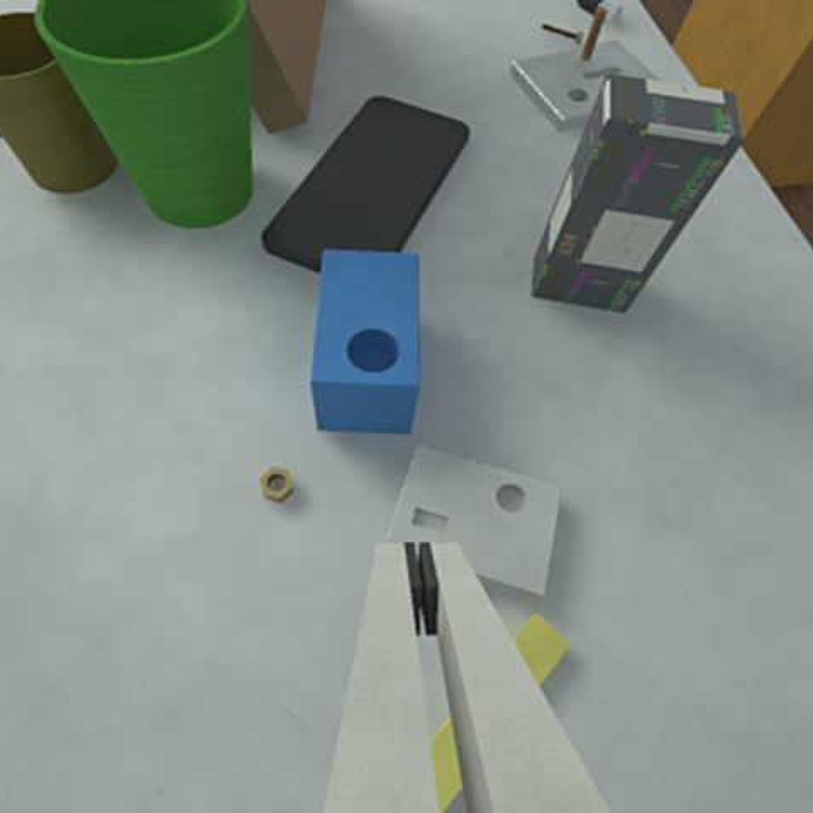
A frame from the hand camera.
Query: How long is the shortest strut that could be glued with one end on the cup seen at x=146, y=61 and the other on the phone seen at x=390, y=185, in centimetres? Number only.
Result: 2
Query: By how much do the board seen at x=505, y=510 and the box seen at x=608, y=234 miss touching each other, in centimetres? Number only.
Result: 11
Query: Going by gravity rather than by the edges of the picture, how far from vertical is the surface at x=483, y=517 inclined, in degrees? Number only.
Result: 90
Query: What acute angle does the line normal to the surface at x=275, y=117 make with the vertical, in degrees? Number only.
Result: 90
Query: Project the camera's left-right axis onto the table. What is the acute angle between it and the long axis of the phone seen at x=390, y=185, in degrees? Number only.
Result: 66
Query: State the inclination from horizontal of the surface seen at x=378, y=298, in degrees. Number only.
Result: 0
